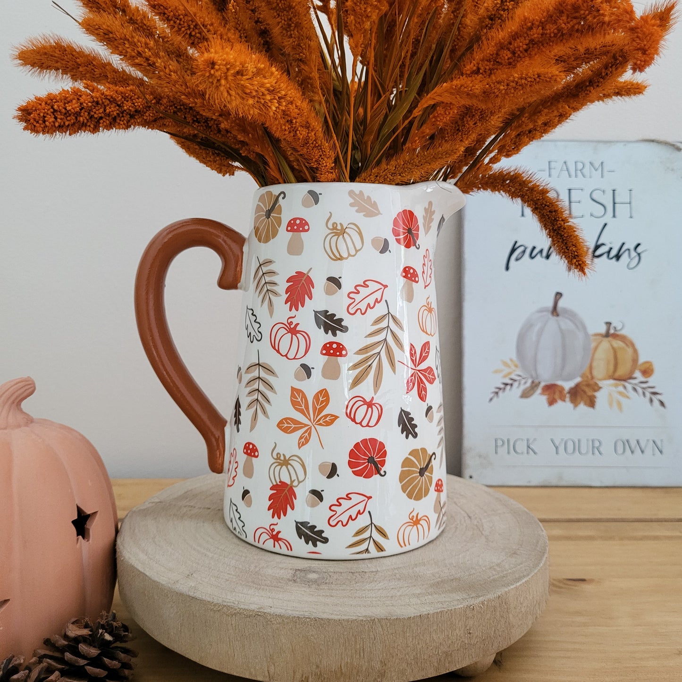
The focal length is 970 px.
Query: open gripper how much for the jug handle in centimetres? Just the number.
Result: 5.8
Query: What is the depth value of the white ceramic jug in centimetres? Just the number.
Result: 47.6
Query: Do you know how wide the white ceramic jug is in centimetres? Just the number.
Result: 18.7
Query: What's your best estimate of how long the jug handle is in centimetres? Just the number.
Result: 13.8
